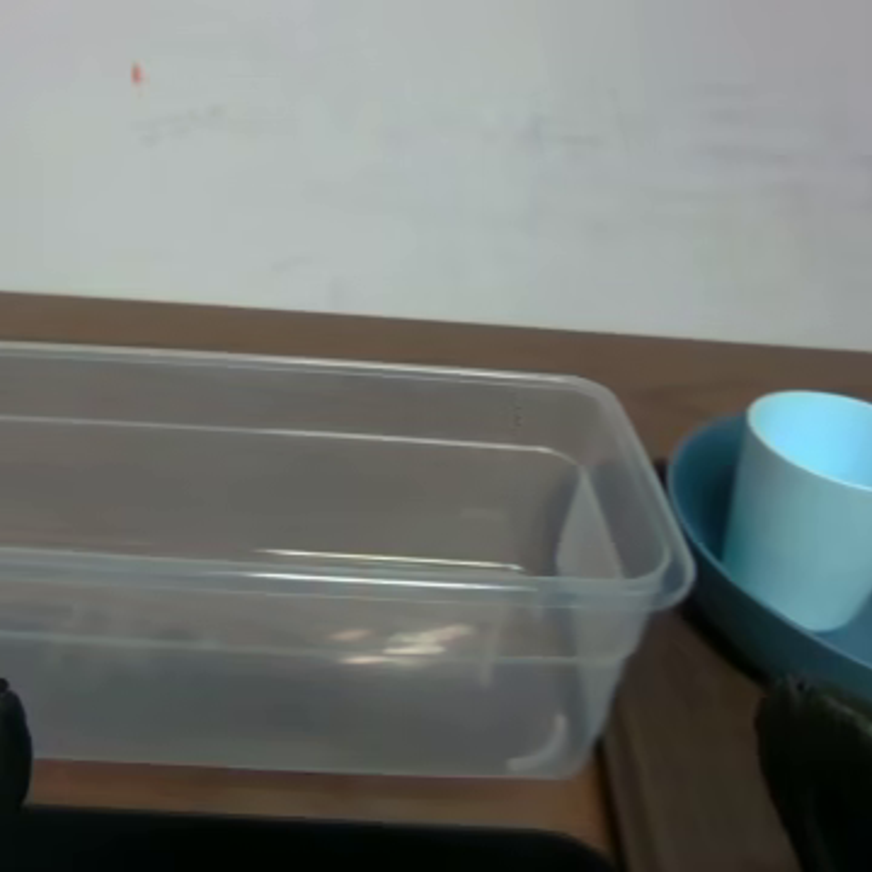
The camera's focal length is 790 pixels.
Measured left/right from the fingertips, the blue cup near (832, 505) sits 16.4 cm to the right.
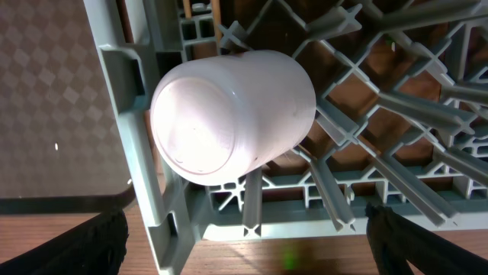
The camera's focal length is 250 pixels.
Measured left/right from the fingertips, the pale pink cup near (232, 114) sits 0.3 cm to the left.
